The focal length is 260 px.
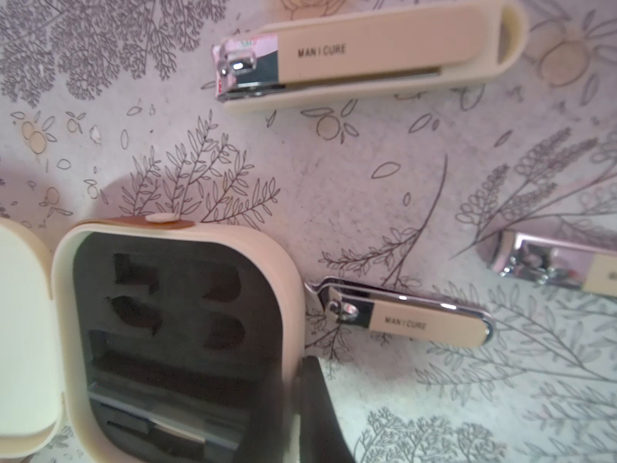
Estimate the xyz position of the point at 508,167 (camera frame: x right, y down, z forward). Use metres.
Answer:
(0.059, -0.018, 0.081)

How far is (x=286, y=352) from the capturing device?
88mm

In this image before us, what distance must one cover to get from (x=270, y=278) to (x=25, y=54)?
14.9cm

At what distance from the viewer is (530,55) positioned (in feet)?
0.25

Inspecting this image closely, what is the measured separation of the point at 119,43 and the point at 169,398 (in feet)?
0.45

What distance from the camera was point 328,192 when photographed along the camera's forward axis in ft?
0.30

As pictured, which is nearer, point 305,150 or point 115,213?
point 305,150

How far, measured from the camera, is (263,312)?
0.299 feet

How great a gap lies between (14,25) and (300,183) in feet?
0.49

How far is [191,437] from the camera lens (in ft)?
0.36

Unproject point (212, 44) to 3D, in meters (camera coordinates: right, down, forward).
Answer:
(-0.035, -0.063, 0.091)

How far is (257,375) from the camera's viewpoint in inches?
3.91

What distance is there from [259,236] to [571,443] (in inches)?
4.84

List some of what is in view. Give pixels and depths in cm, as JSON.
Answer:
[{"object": "cream case", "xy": [182, 321], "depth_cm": 10.3}]

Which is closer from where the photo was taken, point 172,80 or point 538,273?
point 538,273

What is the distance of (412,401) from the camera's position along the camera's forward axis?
10.1 cm

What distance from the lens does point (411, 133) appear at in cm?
8.5
